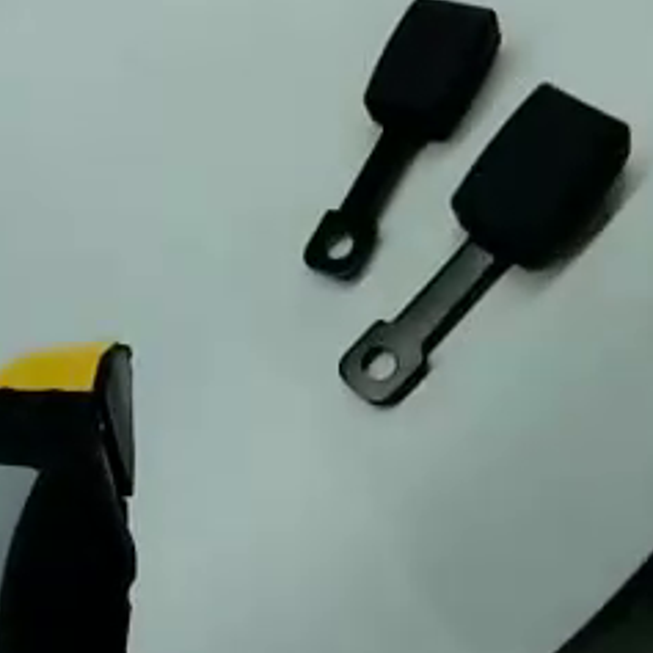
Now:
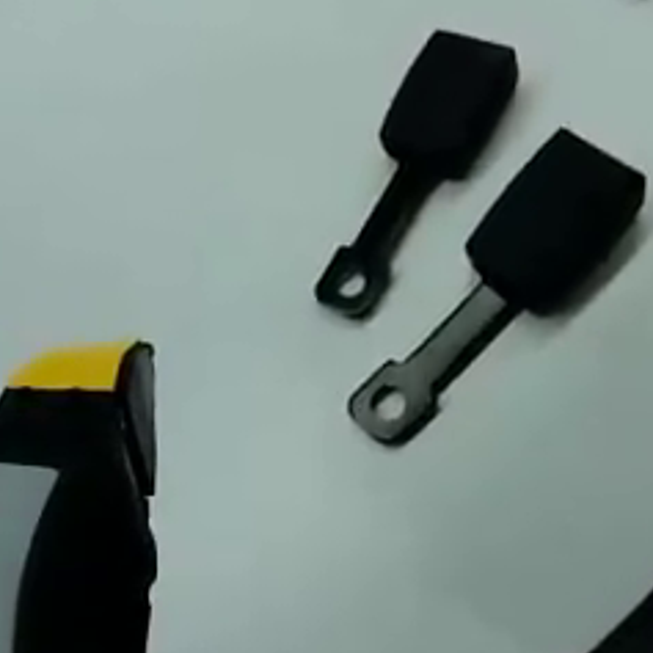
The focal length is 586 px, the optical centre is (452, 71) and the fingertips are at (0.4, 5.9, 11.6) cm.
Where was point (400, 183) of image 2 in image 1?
[386, 146]
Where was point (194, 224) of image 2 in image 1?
[179, 202]
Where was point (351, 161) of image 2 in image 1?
[334, 128]
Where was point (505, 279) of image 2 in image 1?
[493, 235]
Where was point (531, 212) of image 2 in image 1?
[515, 168]
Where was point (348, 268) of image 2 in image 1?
[336, 231]
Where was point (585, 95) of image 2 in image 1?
[568, 52]
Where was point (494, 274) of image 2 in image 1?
[482, 230]
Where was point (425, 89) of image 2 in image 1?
[408, 54]
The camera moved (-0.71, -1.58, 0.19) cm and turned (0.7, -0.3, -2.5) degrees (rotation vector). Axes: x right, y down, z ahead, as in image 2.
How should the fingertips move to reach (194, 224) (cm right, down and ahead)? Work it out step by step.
In image 1: (179, 202)
Lens distortion: too large to triangulate
Estimated depth ~ 27.5 cm
Right of the camera ~ -13.3 cm
Down from the camera ~ 7.9 cm
From the fingertips = (right, down, depth) - fingertips = (-13.3, 7.9, 27.5) - (0.4, 5.9, 11.6) = (-13.7, 2.0, 15.9) cm
Would closing now pinch that exact spot? no
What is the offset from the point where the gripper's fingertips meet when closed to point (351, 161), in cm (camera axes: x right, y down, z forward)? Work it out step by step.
In image 1: (334, 128)
Lens distortion: small
Without the rotation = (334, 128) rotated by (-0.7, 0.3, 2.5) degrees = (335, 130)
Parallax in y = 130 - 161 = -31 px
Pixels from centre = 130 - 71 = 59 px
Depth = (focal length * move down - pixels from centre * move ahead) / parallax = (586 * (-1.58) - 59 * 0.19) / (-31) = (-925.88 - 11.21) / (-31) = -937.09 / (-31) = 30.2 cm
Right of the camera = (x - centre x) * depth / focal length = (351 - 452) * 30.2 / 586 = -5.2 cm
Down from the camera = (y - centre y) * depth / focal length = (161 - 71) * 30.2 / 586 = 4.6 cm
From the fingertips = (right, down, depth) - fingertips = (-5.2, 4.6, 30.2) - (0.4, 5.9, 11.6) = (-5.6, -1.3, 18.6) cm
Would closing now pinch that exact spot? no
